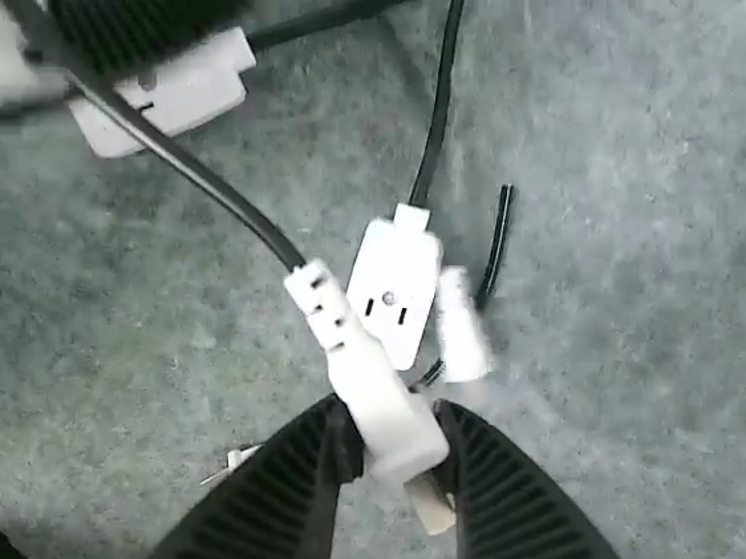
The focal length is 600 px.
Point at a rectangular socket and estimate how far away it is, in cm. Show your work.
Position in the image: (396, 287)
Opposite edges: (352, 271), (432, 295)
Span in pixels = √((432 - 352)² + (295 - 271)²) = 84 px
Real span ≈ 2.9 cm
Depth = focal length · real span / span in pixels = 600 · 2.9 / 84 = 20.7 cm
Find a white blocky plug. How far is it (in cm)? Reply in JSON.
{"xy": [360, 372], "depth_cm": 11.9}
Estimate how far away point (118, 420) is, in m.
0.23
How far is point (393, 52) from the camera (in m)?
0.20
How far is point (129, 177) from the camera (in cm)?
20.9
